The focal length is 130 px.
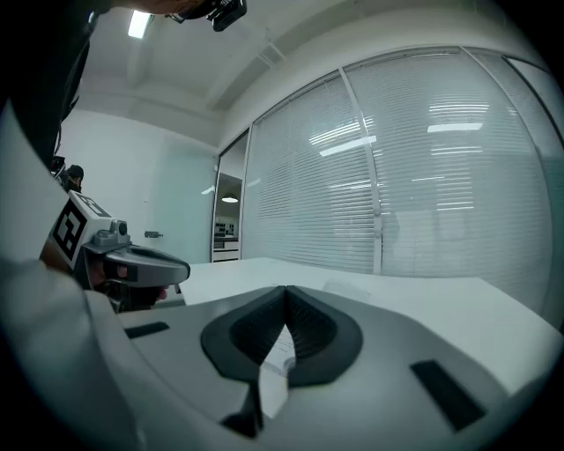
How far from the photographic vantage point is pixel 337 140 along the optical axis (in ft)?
2.26

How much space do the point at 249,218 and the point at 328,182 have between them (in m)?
0.75

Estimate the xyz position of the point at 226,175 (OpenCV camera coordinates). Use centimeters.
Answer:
(-109.7, -87.0, 227.7)

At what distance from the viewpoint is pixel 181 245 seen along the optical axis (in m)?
1.48

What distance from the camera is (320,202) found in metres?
0.74

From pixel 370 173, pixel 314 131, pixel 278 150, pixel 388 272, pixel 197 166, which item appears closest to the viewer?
pixel 388 272

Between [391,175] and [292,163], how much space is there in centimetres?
63.7

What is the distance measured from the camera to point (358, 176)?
0.61 meters

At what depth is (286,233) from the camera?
2.902 ft

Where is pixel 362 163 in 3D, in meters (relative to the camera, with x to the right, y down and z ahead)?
(0.391, -0.302, 0.591)

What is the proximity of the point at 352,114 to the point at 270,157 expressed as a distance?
27.81 inches

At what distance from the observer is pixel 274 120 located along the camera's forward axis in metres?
1.10

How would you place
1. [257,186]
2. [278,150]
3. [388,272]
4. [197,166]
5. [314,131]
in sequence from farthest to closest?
[197,166] > [257,186] > [278,150] > [314,131] > [388,272]

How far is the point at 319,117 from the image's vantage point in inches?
30.52

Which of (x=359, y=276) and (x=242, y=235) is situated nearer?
(x=359, y=276)

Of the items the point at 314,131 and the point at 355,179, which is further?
the point at 314,131

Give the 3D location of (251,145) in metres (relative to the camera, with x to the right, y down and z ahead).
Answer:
(-0.371, -0.830, 1.298)

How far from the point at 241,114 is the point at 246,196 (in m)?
1.47

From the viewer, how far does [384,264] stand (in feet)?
1.62

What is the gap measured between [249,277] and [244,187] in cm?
100.8

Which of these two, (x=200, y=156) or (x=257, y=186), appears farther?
(x=200, y=156)

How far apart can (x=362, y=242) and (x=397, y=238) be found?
156 mm

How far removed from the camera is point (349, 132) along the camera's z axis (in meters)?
0.64
